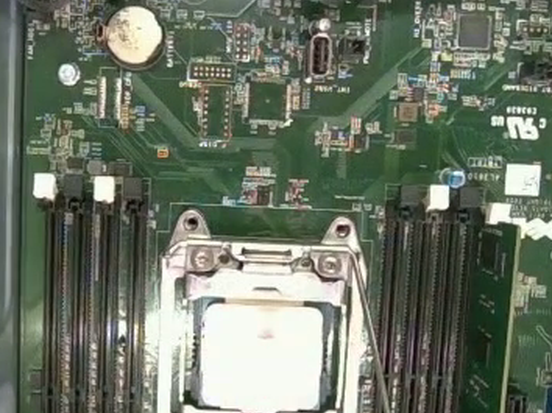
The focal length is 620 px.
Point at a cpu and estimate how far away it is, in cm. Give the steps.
Position in the image: (267, 352)
Endpoints: (199, 355), (324, 361)
Apparent size = sqrt((324 - 199)**2 + (361 - 355)**2) = 125 px
Actual size ~ 4.6 cm
Depth = focal length * actual size / apparent size = 620 * 4.6 / 125 = 22.8 cm
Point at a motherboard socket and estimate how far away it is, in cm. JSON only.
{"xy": [187, 360], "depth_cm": 23.4}
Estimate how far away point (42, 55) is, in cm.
22.7
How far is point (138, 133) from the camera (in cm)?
22.9
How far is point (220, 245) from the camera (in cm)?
22.8
